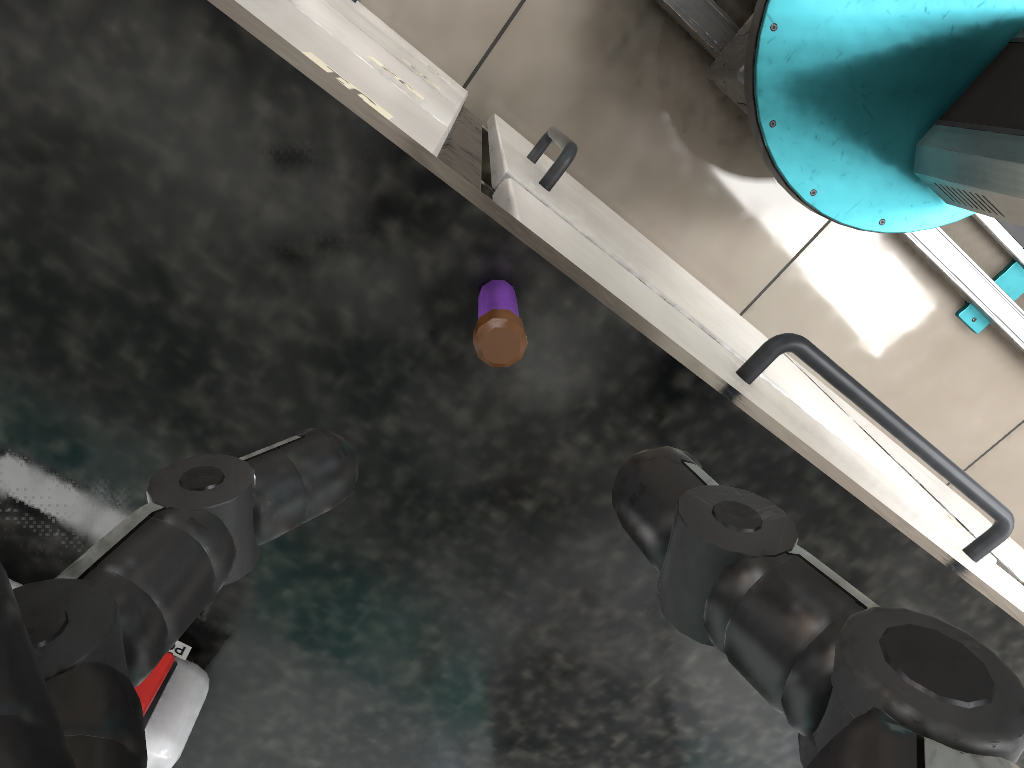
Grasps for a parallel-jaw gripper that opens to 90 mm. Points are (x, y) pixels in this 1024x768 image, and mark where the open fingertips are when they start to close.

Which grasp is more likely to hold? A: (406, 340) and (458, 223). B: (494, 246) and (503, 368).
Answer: B

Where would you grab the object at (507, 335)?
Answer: [[440, 313], [554, 306]]

